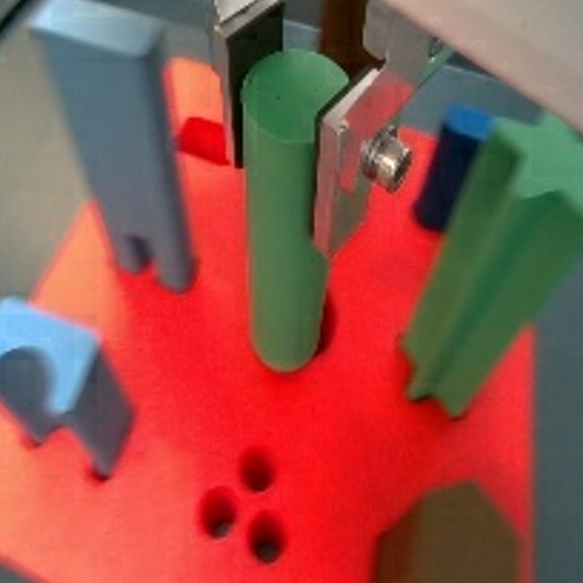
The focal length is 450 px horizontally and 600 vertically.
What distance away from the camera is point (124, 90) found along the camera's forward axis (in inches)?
5.55

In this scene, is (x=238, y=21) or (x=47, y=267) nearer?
(x=238, y=21)

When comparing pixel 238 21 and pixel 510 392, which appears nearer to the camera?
pixel 238 21

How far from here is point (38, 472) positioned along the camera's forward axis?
17.7cm

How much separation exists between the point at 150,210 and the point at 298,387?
0.282 ft

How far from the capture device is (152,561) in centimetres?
16.7

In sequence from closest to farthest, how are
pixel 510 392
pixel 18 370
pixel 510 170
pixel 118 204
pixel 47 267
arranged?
pixel 510 170 → pixel 18 370 → pixel 118 204 → pixel 510 392 → pixel 47 267

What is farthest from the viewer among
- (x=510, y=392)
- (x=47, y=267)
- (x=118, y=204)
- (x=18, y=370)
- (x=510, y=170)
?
(x=47, y=267)

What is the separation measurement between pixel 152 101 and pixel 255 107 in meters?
0.036

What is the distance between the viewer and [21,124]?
323 mm

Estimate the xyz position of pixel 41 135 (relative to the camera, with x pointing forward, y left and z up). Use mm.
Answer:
(319, 186, 87)

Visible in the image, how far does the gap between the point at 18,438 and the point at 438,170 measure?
0.683 ft

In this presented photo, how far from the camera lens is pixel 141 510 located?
0.174 metres

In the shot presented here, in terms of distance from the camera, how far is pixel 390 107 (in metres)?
0.114

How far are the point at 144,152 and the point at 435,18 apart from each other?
118 mm

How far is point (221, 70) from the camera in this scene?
144 millimetres

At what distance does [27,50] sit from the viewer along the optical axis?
0.359 metres

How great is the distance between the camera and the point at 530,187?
118 millimetres

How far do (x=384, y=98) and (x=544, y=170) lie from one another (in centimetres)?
4.7

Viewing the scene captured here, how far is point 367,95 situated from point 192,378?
0.125 meters

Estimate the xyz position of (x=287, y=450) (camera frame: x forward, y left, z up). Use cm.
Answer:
(18.8, 0.2, -5.0)

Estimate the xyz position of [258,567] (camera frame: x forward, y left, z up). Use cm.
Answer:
(16.9, 1.2, -7.8)

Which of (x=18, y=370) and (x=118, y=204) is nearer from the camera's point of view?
(x=18, y=370)
